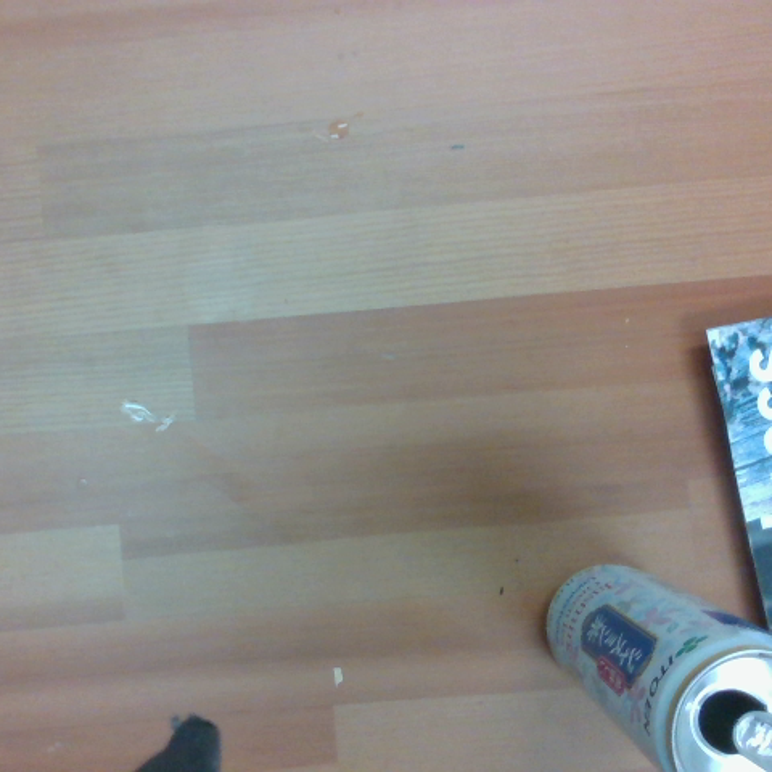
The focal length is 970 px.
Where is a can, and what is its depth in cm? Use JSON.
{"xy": [677, 668], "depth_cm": 29.7}
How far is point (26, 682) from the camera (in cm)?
43.3
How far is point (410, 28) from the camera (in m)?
0.44
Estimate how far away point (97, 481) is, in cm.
43.6
